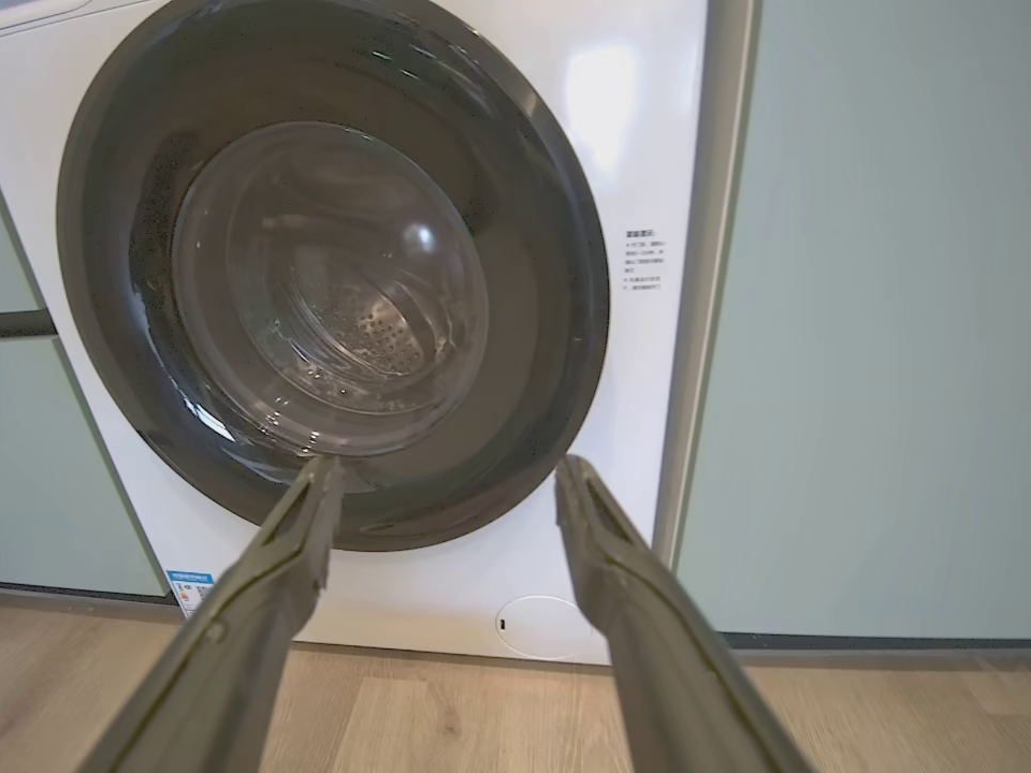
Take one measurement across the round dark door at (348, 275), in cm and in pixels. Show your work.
Actual size ≈ 47.9 cm
Edges: (63, 275), (606, 275)
Size in the image = 606 - 63 = 543 px
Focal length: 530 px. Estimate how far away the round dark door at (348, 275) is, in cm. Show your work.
Depth = focal length × actual size / size in the image = 530 × 47.9 / 543 = 46.8 cm
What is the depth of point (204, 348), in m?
0.54
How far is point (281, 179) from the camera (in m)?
0.47
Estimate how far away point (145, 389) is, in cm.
53.8
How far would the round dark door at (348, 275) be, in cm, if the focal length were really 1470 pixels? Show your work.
Depth = focal length × actual size / size in the image = 1470 × 47.9 / 543 = 129.7 cm
